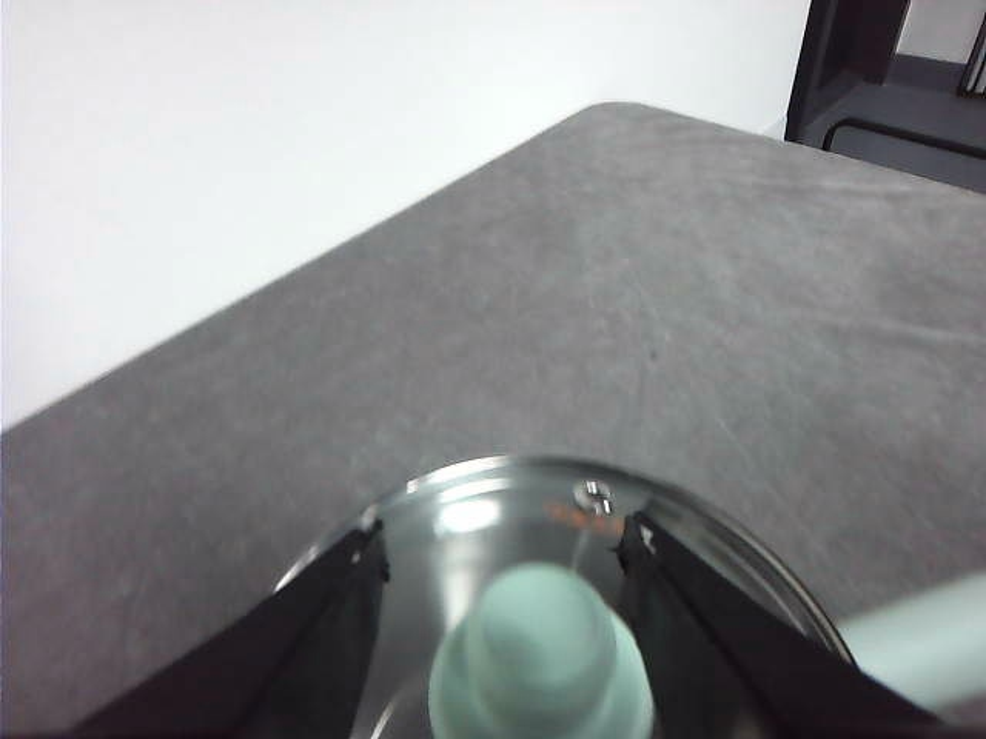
**Question:** How far is the mint-green knob seen at (543, 653) from the end effector fingertips?
1: 3cm
2: 2cm
**Answer:** 1

